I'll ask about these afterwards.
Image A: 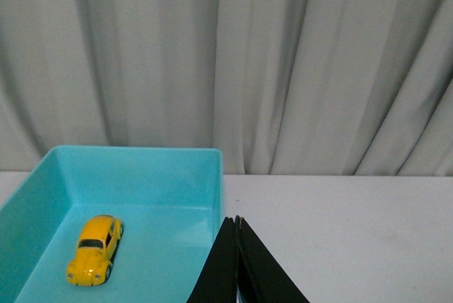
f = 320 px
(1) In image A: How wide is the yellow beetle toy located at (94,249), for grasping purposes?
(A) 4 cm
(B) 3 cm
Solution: A
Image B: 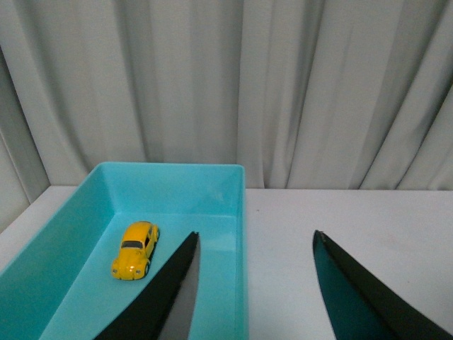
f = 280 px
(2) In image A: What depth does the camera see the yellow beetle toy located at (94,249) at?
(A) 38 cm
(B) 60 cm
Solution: A
